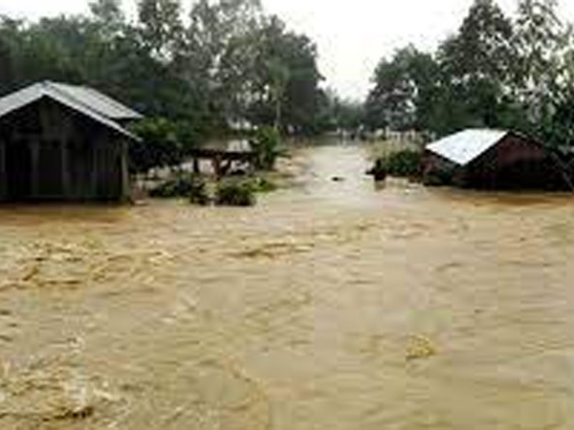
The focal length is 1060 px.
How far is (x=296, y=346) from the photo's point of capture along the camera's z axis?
11484 millimetres

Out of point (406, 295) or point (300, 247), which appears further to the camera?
point (300, 247)

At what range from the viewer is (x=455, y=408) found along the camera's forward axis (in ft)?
30.6

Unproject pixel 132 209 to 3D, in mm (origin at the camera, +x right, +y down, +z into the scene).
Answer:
(-3588, -122, 24703)

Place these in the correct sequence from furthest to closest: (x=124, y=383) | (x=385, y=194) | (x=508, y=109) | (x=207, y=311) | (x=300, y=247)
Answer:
(x=508, y=109) → (x=385, y=194) → (x=300, y=247) → (x=207, y=311) → (x=124, y=383)

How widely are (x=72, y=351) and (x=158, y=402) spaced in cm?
210

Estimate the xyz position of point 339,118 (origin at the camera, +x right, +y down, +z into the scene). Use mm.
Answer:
(3891, -7174, 79375)

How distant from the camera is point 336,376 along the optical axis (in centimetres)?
1028

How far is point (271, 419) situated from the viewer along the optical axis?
29.5ft

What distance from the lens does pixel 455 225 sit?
2259 cm

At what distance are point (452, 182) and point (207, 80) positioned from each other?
3756 cm

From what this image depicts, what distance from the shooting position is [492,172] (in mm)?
31203

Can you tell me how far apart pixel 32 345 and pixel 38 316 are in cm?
154

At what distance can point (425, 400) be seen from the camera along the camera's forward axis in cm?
955

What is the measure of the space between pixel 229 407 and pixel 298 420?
654 millimetres

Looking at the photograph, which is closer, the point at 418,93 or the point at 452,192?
the point at 452,192

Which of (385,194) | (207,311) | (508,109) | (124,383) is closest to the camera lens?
(124,383)

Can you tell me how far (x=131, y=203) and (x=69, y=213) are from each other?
2563 mm

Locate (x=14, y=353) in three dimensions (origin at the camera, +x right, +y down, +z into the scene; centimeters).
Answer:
(-280, 142, 1096)

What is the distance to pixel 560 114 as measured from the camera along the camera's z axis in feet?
111

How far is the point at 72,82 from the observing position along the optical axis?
48.4m

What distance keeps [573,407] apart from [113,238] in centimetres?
1204
